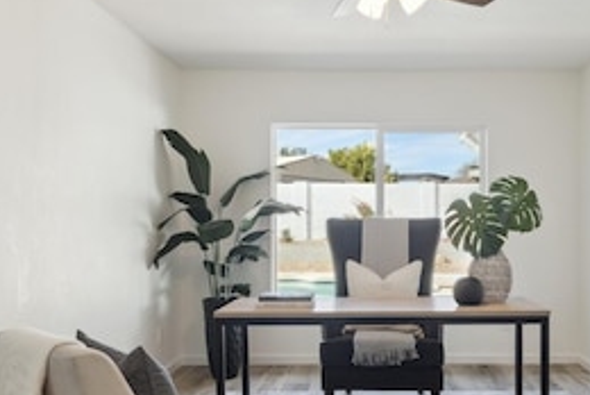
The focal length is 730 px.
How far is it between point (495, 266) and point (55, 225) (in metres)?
2.21

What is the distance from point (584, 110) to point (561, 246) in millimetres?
1100

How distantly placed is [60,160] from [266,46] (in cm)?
187

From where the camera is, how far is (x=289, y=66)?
5.83m

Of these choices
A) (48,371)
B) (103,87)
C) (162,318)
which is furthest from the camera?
(162,318)

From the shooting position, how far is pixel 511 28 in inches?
178

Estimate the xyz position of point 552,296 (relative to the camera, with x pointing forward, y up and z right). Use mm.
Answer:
(5688, -795, 2080)

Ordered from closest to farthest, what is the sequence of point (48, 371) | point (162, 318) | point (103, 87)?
point (48, 371) < point (103, 87) < point (162, 318)

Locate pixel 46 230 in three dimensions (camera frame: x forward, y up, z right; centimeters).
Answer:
(368, -16, -117)

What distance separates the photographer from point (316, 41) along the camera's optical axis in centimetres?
502

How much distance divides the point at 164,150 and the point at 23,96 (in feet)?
7.26

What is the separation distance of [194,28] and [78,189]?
1.35 m

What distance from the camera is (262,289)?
19.9 feet

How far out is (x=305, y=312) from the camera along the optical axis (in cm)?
354

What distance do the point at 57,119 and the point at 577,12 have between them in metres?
2.92

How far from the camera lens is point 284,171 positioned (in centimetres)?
608

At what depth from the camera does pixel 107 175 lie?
4511mm

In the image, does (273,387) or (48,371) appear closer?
(48,371)

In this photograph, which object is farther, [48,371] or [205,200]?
[205,200]

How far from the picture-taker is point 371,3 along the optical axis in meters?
2.98

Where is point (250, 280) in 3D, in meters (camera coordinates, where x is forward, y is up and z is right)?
(5.99, -0.67, -0.33)

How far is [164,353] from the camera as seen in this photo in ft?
18.4
